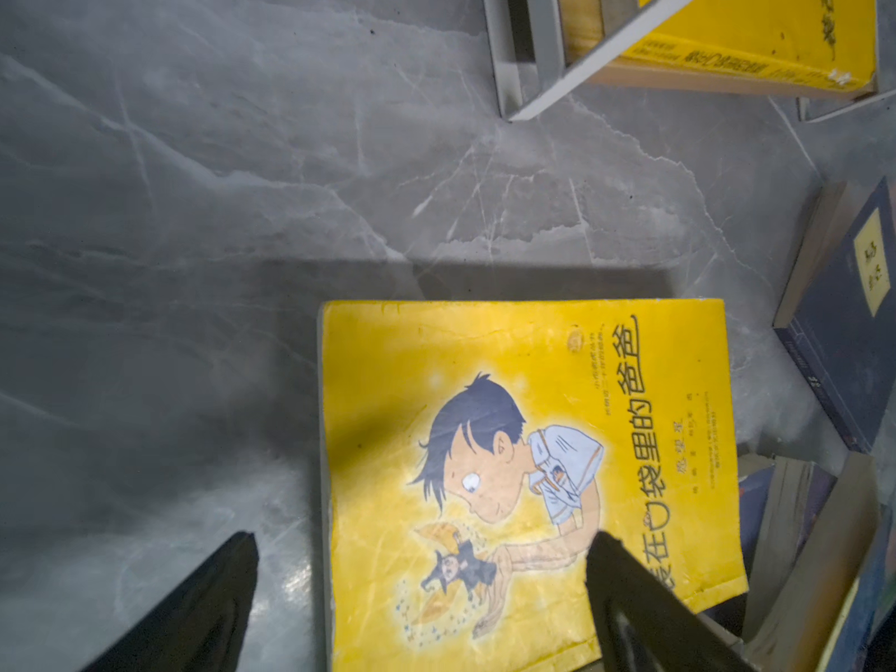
In the left-right direction, the cartoon boy at 526,466 is displaced from the claw by 0.042m to the right.
The distance between the camera and the cartoon boy at 526,466 comes out to 0.152m.
